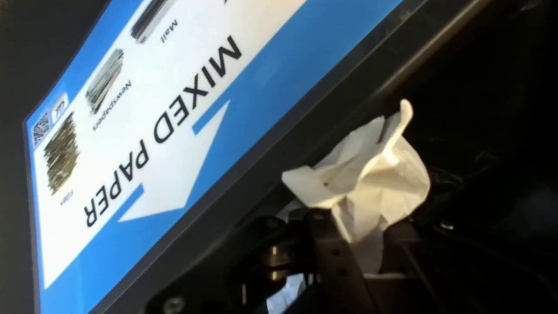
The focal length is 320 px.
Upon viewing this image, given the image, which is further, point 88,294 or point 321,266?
point 88,294

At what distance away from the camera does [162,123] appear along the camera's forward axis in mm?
183

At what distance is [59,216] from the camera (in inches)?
8.80

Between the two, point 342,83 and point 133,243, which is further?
point 133,243

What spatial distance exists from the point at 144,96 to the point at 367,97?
145 mm

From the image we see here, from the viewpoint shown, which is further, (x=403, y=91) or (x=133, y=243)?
(x=133, y=243)

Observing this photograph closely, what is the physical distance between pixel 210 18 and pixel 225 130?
0.074 meters

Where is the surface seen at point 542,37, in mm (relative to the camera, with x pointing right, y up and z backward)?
(164, 76, -200)

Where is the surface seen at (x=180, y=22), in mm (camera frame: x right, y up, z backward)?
(-63, 86, -201)

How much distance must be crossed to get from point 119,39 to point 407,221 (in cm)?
23.7

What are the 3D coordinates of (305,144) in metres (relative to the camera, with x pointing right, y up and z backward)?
(0.010, 0.006, -0.130)

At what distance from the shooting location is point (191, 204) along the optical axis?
154 mm

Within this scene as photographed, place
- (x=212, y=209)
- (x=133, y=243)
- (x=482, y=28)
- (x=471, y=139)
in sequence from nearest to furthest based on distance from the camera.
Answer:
(x=482, y=28) → (x=212, y=209) → (x=133, y=243) → (x=471, y=139)

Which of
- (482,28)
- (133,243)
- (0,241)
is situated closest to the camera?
(482,28)

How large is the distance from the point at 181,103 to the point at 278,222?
95 millimetres

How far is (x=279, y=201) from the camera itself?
13.8 cm

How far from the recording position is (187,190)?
0.519ft

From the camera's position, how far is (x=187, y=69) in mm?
184

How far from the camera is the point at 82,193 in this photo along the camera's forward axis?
0.214 m

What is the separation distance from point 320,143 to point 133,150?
0.123 meters

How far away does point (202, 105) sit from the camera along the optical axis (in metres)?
0.168

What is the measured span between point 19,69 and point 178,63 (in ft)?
0.996

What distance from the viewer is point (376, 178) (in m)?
0.130
